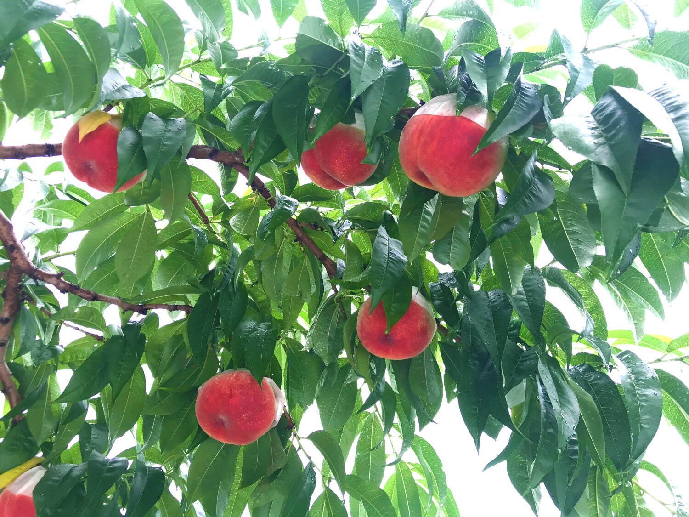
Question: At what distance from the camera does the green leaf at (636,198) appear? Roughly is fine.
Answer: About 25 inches

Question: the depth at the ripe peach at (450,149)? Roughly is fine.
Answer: About 30 inches

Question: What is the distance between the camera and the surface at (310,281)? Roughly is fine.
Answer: About 39 inches

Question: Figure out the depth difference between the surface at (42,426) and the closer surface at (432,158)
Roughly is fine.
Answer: About 9 inches

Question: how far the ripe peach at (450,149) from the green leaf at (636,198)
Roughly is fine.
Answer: About 7 inches

